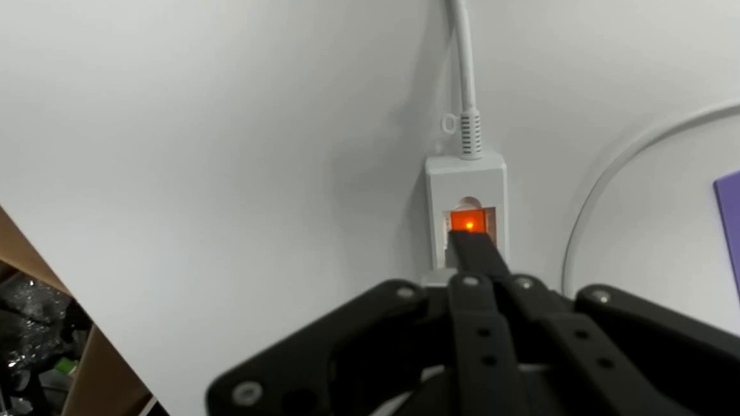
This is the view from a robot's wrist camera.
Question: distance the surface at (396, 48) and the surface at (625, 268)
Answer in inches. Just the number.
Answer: 8.8

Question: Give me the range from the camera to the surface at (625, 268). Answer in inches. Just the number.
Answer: 13.1

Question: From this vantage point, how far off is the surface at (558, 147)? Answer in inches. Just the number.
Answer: 12.2

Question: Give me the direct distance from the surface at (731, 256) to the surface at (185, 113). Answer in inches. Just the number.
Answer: 15.5

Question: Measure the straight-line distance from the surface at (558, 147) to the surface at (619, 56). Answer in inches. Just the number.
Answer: 2.6

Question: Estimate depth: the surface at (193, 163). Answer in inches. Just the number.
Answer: 13.5

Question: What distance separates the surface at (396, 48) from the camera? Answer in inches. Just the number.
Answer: 11.9

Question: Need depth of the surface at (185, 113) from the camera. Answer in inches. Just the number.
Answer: 13.0

